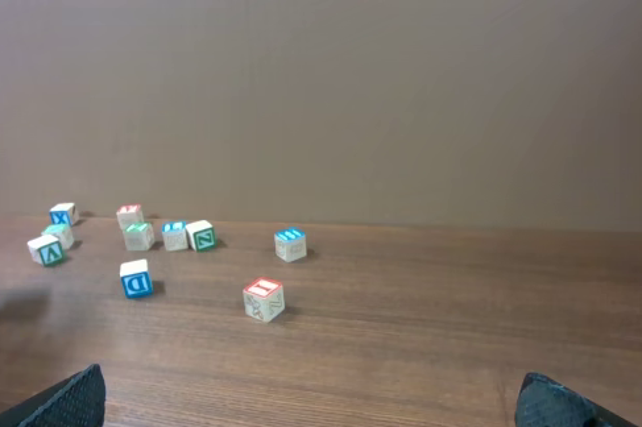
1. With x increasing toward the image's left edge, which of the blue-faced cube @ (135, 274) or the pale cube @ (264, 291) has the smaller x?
the pale cube
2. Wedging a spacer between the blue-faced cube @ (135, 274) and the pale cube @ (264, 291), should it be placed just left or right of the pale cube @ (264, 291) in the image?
left
